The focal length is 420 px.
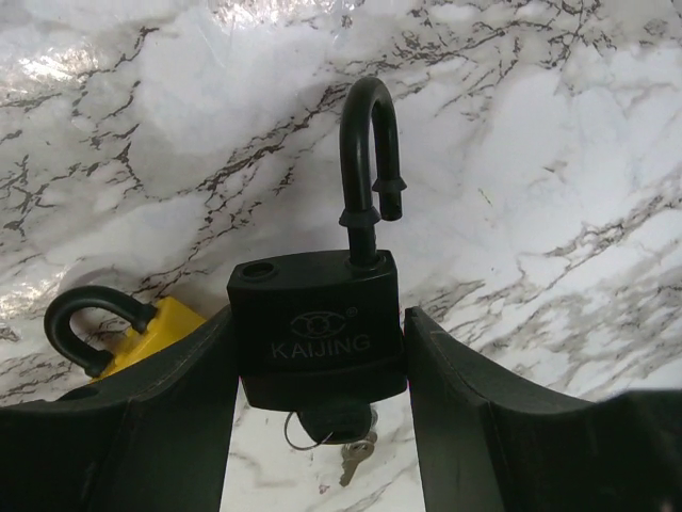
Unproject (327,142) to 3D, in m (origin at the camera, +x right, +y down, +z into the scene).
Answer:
(-0.006, -0.045, 0.160)

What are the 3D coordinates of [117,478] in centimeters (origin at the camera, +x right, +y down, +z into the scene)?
(-3.4, 3.3, 6.3)

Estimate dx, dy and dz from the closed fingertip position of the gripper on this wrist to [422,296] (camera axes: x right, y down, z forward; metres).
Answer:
(0.046, -0.001, 0.061)

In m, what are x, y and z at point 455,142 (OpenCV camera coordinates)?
(0.048, -0.051, 0.179)

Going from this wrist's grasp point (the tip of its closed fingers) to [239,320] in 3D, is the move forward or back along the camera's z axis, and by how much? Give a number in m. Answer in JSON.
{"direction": "back", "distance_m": 0.021}

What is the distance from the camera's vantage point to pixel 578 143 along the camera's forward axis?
0.663ft

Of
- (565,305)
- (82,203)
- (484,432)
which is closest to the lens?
(484,432)

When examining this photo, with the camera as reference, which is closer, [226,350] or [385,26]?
[226,350]

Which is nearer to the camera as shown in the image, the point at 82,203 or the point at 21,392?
the point at 82,203

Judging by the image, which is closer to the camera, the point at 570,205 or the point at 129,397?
the point at 129,397

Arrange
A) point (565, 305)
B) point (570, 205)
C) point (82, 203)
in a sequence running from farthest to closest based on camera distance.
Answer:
1. point (565, 305)
2. point (570, 205)
3. point (82, 203)

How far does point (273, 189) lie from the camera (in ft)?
0.53

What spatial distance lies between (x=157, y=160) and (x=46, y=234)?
4.5 centimetres

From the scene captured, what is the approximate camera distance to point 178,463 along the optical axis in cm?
8.3

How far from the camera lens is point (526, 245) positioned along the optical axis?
220 mm

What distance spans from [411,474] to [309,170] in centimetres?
21.6

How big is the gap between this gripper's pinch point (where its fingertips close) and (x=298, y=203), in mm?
47

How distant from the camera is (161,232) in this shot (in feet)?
0.50

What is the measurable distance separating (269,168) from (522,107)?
0.377ft

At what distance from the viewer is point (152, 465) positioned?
0.07 metres

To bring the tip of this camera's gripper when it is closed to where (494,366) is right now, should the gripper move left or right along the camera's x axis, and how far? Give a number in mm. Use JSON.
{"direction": "right", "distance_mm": 39}

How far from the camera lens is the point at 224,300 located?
0.570 feet

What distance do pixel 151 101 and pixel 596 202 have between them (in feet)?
0.72

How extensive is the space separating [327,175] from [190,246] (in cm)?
6.0

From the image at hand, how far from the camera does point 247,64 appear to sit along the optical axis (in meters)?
0.14

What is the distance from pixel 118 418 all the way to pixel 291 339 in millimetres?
69

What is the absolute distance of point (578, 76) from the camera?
0.608ft
